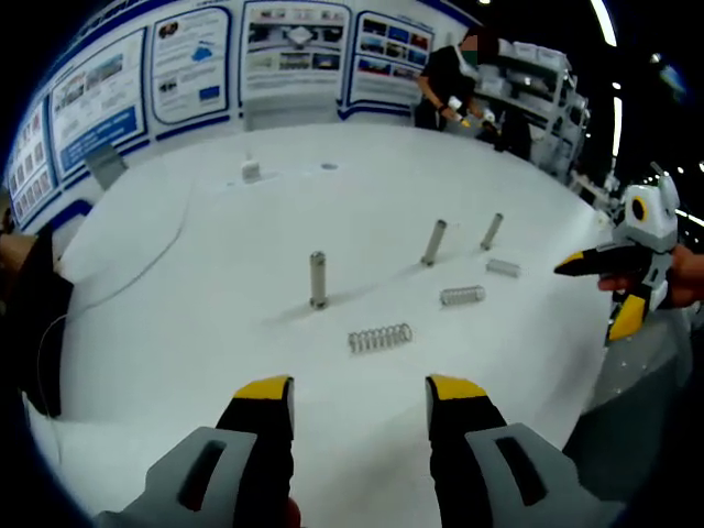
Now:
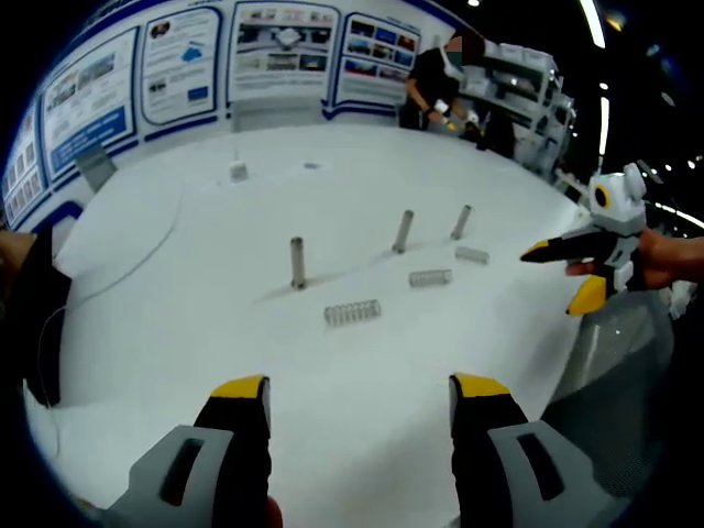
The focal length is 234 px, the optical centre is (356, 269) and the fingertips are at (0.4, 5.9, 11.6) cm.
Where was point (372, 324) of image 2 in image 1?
[402, 350]
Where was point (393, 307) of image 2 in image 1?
[424, 331]
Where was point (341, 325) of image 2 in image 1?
[368, 352]
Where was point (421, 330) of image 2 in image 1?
[455, 356]
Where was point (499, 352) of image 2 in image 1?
[532, 375]
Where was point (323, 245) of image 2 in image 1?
[345, 257]
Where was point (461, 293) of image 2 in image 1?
[493, 312]
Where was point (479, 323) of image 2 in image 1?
[512, 346]
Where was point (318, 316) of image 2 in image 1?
[342, 342]
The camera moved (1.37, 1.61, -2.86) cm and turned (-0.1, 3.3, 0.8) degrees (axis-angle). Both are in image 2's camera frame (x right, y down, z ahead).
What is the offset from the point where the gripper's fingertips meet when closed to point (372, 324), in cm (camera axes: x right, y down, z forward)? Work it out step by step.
Same point in image 1: (402, 350)
Lens distortion: too large to triangulate
Depth ≈ 21.8 cm
Right of the camera = (x − centre x) × depth / focal length = (372 − 356) × 21.8 / 234 = 1.5 cm
Down from the camera = (y − centre y) × depth / focal length = (324 − 269) × 21.8 / 234 = 5.1 cm
From the fingertips = (right, down, depth) − fingertips = (1.5, 5.1, 21.8) − (0.4, 5.9, 11.6) = (1.1, -0.8, 10.2) cm
Is that point where the fingertips would close? no
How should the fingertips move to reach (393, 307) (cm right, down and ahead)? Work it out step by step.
Same point in image 1: (424, 331)
Lens distortion: too large to triangulate
Depth ≈ 23.6 cm
Right of the camera = (x − centre x) × depth / focal length = (393 − 356) × 23.6 / 234 = 3.7 cm
Down from the camera = (y − centre y) × depth / focal length = (307 − 269) × 23.6 / 234 = 3.8 cm
From the fingertips = (right, down, depth) − fingertips = (3.7, 3.8, 23.6) − (0.4, 5.9, 11.6) = (3.3, -2.1, 12.0) cm
Is that point where the fingertips would close? no
